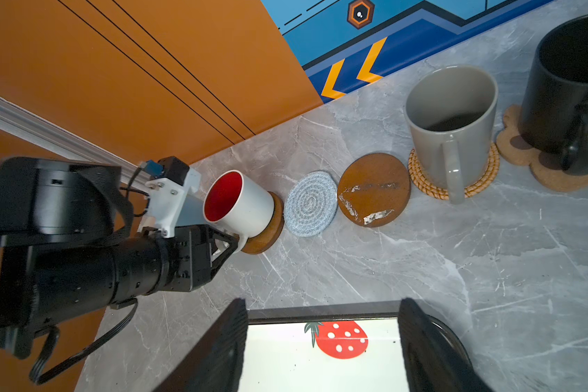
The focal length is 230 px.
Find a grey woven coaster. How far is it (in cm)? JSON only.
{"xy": [311, 205], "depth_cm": 38.6}
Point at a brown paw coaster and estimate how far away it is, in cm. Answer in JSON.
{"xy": [566, 182], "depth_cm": 24.5}
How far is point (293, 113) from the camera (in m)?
0.558
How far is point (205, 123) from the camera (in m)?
0.575
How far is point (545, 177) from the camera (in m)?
0.255
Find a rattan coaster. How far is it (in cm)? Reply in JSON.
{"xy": [418, 178], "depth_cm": 32.4}
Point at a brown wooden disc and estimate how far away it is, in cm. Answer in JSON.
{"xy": [374, 185], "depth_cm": 34.2}
